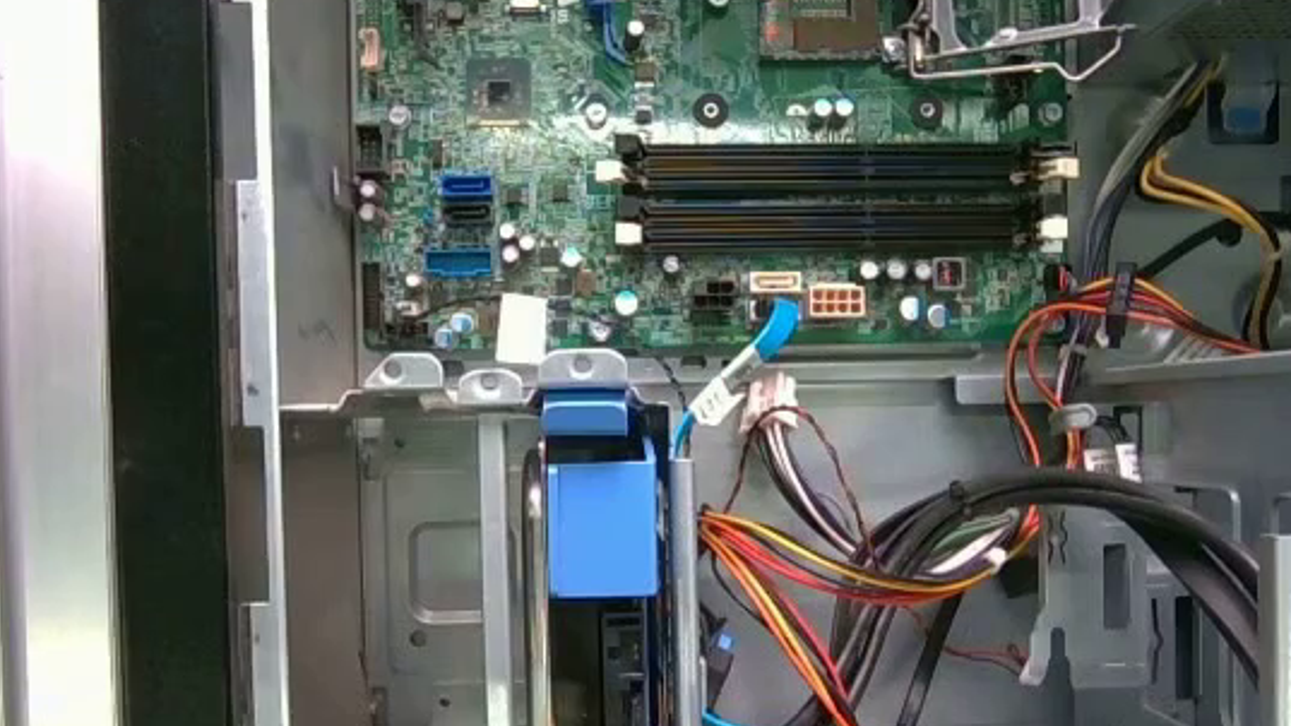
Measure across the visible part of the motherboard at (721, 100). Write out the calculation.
Actual span ≈ 24.6 cm
Opposite edges: (357, 100), (1066, 100)
Span in pixels = 1066 − 357 = 709 px
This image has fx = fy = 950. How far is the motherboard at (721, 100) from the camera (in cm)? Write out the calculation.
Depth = focal length × actual span ÷ span in pixels = 950 × 24.6 ÷ 709 = 33.0 cm
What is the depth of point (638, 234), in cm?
30.8
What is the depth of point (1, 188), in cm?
33.5
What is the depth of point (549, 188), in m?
0.326
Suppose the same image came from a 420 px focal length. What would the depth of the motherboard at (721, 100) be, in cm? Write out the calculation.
Depth = focal length × actual span ÷ span in pixels = 420 × 24.6 ÷ 709 = 14.6 cm
